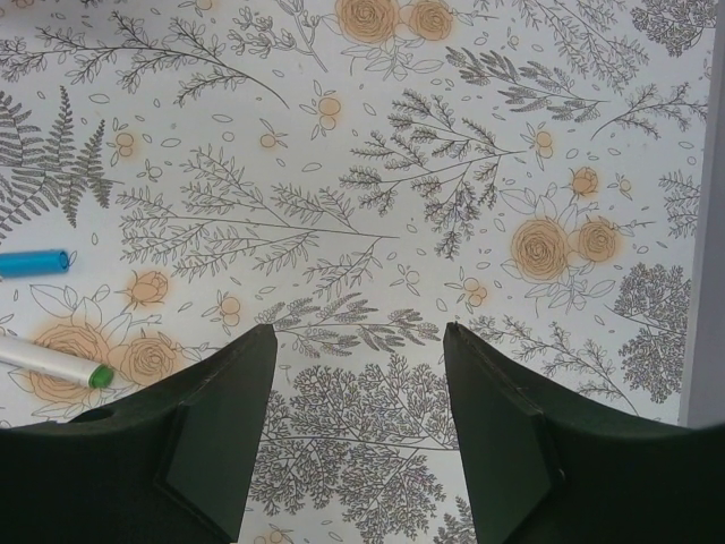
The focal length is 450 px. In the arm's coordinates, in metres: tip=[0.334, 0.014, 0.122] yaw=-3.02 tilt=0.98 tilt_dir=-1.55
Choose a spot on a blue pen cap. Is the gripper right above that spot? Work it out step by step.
Blue pen cap: pixel (31, 263)
Where the gripper would land: (332, 329)
Offset right in the image ≈ -0.156 m
Offset up in the image ≈ 0.032 m
Image right, in the arm's axes = (cos(yaw), sin(yaw)) = (cos(-3.02), sin(-3.02)) = (-0.993, -0.121)
Image up, in the arm's axes = (-sin(yaw), cos(yaw)) = (0.121, -0.993)
Move = offset right * image right + offset up * image up = -0.156 * (-0.993, -0.121) + 0.032 * (0.121, -0.993) = (0.159, -0.013) m
Goal = tip + move = (0.334, 0.014) + (0.159, -0.013) = (0.493, 0.001) m
Length of the move = sqrt(0.159^2 + (-0.013)^2) = 0.160 m
Lined up (within 0.02 m)? 0.160 >= 0.02, so no
